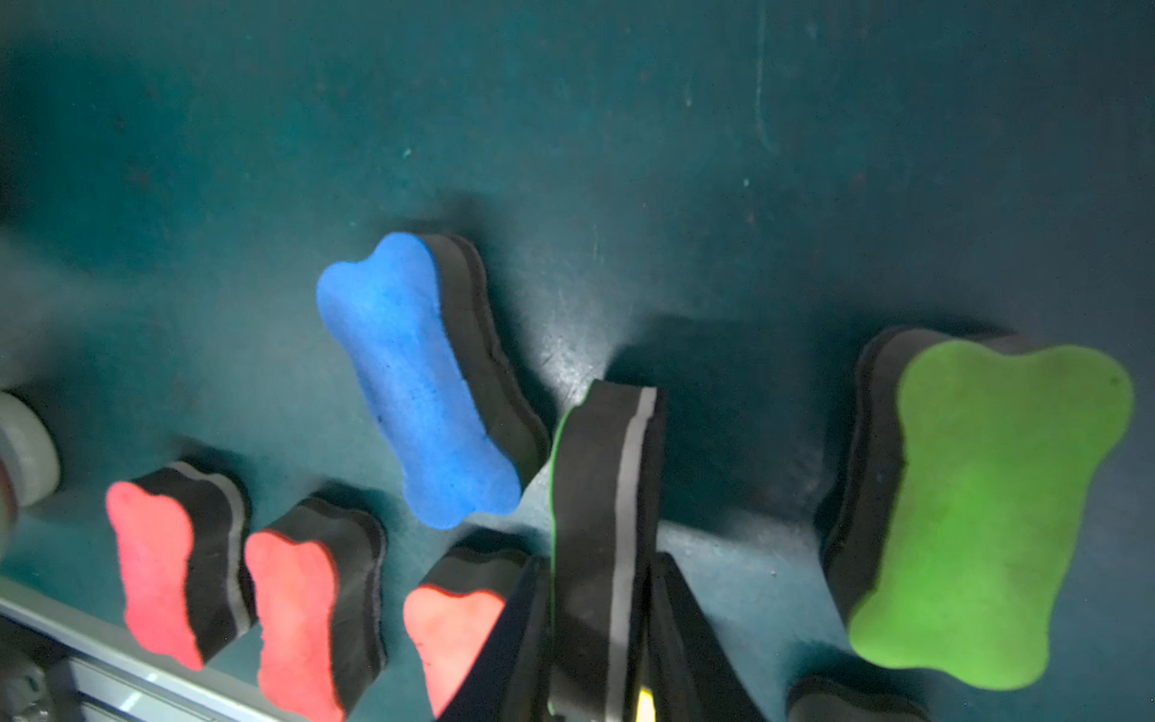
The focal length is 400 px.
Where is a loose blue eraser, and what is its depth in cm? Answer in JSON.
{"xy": [418, 382], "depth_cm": 10.4}
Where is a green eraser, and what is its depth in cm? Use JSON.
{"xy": [604, 476], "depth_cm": 8.2}
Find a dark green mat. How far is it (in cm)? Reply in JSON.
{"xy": [687, 156], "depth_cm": 9.9}
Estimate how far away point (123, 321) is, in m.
0.15
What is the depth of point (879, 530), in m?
0.09
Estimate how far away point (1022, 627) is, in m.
0.08
